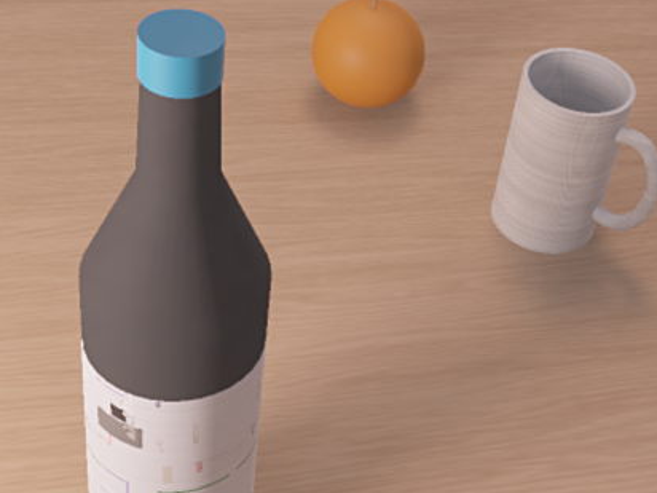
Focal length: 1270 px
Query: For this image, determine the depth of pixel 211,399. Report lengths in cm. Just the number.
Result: 52.5
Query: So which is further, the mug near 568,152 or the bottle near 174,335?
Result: mug
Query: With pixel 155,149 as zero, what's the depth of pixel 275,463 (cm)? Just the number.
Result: 22.5
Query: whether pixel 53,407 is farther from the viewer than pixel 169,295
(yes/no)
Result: yes
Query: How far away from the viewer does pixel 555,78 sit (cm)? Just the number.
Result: 81.3
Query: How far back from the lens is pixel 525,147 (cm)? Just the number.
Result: 78.5
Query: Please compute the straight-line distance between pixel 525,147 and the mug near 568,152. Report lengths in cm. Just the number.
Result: 2.9
